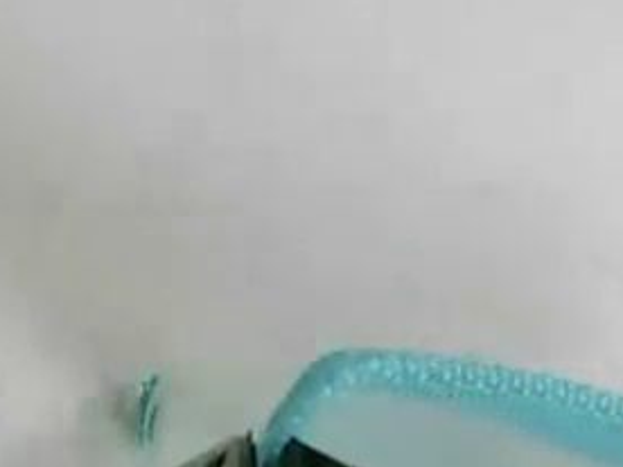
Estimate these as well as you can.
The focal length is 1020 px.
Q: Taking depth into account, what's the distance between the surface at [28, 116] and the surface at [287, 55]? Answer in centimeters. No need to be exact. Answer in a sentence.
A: Between the surface at [28, 116] and the surface at [287, 55], the distance is 9 centimetres.
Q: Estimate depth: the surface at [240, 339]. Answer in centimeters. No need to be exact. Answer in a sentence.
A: The camera is separated from the surface at [240, 339] by 32 centimetres.
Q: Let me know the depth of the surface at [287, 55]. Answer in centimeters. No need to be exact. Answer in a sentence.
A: The surface at [287, 55] lies at roughly 35 centimetres from the camera.
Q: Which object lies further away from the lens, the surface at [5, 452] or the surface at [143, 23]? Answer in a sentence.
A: Between the surface at [143, 23] and the surface at [5, 452], the one that lies farther from the camera is the surface at [143, 23].
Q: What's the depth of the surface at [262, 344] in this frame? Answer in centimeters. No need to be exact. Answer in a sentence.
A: The surface at [262, 344] has a depth from the camera of 32 centimetres.
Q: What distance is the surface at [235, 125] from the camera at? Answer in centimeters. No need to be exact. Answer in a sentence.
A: In this image, the depth of the surface at [235, 125] is roughly 34 centimetres.
